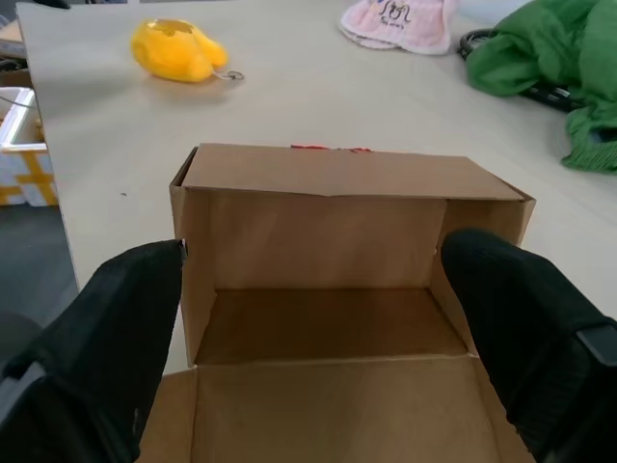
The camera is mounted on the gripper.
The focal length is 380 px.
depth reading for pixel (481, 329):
0.082 metres
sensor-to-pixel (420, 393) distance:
0.185 metres
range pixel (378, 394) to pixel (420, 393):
0.022 metres
